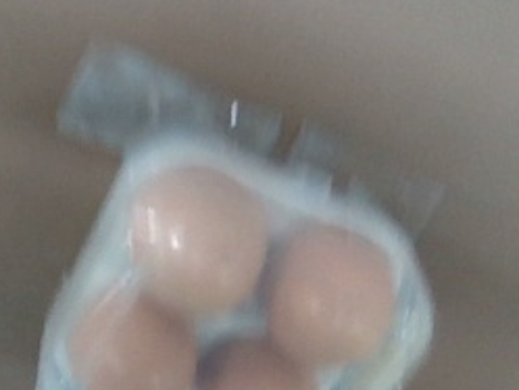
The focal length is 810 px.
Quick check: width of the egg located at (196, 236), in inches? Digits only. 1.6
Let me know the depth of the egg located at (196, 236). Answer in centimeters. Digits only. 23.4
